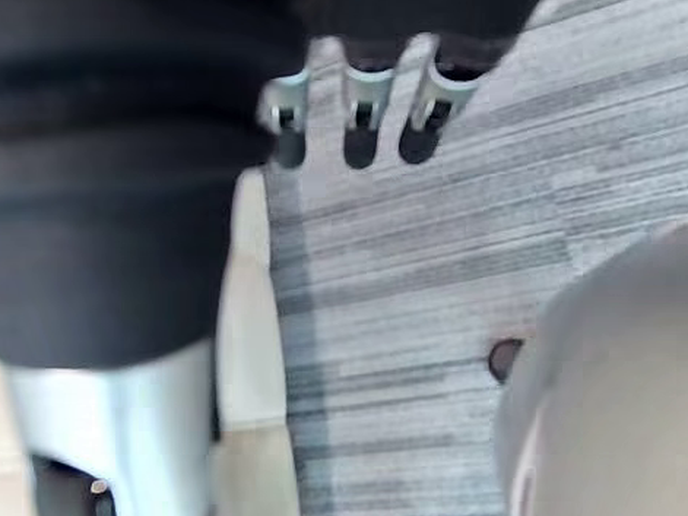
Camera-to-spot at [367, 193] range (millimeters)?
661 mm
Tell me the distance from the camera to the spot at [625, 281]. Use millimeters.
156 mm
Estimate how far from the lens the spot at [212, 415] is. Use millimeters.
62 mm
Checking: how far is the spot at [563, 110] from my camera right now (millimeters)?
624 mm
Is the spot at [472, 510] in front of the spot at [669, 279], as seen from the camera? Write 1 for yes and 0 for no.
0
